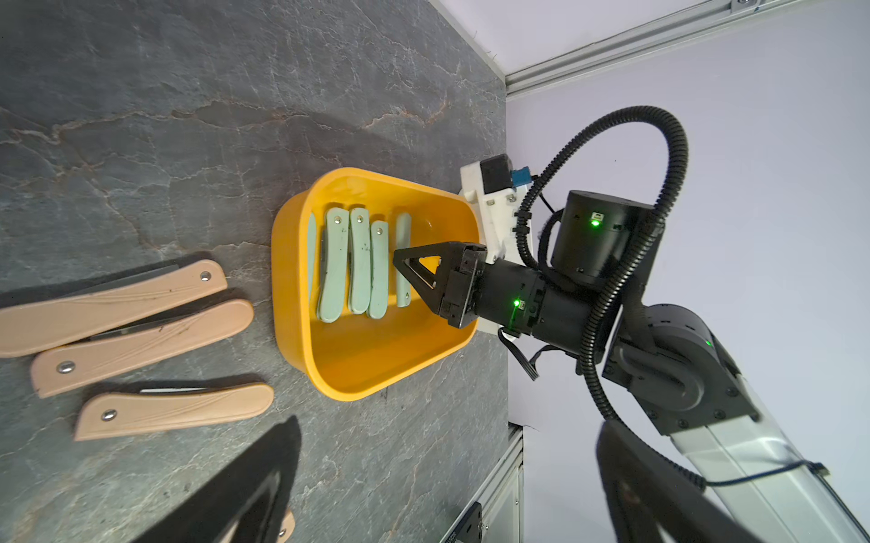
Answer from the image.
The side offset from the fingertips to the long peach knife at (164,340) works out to 16 centimetres left.
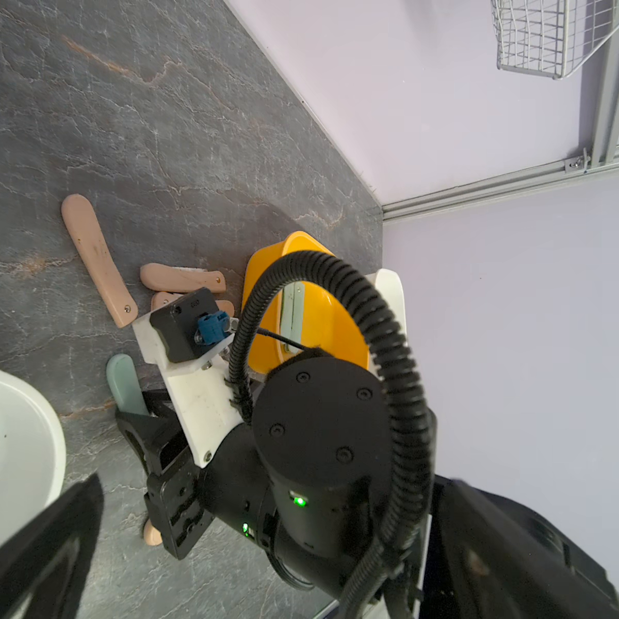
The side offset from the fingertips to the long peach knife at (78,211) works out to 13 centimetres left.
